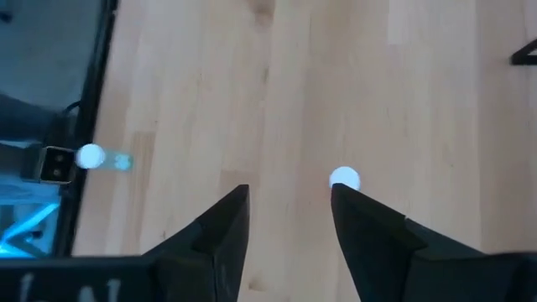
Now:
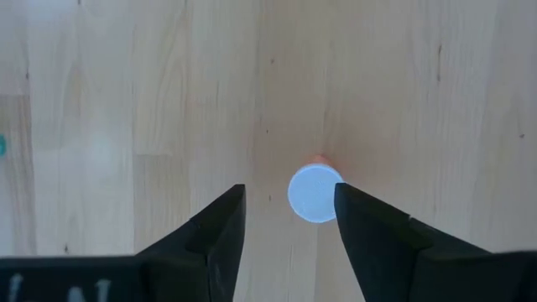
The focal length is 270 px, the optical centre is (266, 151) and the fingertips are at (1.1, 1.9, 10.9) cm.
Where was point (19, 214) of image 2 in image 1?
[133, 209]
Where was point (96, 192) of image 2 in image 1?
[191, 195]
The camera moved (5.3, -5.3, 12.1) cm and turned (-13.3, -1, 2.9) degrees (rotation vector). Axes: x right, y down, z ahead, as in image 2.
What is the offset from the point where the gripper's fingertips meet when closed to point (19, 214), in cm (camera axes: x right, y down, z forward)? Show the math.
Same point in image 1: (133, 209)
Lens distortion: small
With the camera's turn undone = (133, 209) rotated by (13.3, 1, -2.9) degrees = (143, 152)
Parallax in x = 143 - 19 = 124 px
Pixels from centre = 143 - 266 = -123 px
Depth = (focal length · move right - pixels from centre · move ahead) / parallax = (270 · 5.3 - (-123) · 12.1) / 124 = (1431 - (-1488.3)) / 124 = 2919.3 / 124 = 23.5 cm
Right of the camera ≈ -21.8 cm
Down from the camera ≈ 5.6 cm
Offset = (right, down, depth) - fingertips = (-21.8, 5.6, 23.5) - (1.1, 1.9, 10.9) = (-22.9, 3.7, 12.6) cm
Would the fingertips close on that exact spot? no
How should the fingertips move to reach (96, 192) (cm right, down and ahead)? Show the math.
Same point in image 1: (191, 195)
Lens distortion: small
With the camera's turn undone = (191, 195) rotated by (13.3, 1, -2.9) degrees = (198, 135)
Parallax in x = 198 - 96 = 102 px
Pixels from centre = 198 - 266 = -68 px
Depth = (focal length · move right - pixels from centre · move ahead) / parallax = (270 · 5.3 - (-68) · 12.1) / 102 = (1431 - (-822.8)) / 102 = 2253.8 / 102 = 22.1 cm
Right of the camera ≈ -14.1 cm
Down from the camera ≈ 3.4 cm
Offset = (right, down, depth) - fingertips = (-14.1, 3.4, 22.1) - (1.1, 1.9, 10.9) = (-15.2, 1.5, 11.2) cm
Would the fingertips close on that exact spot? no
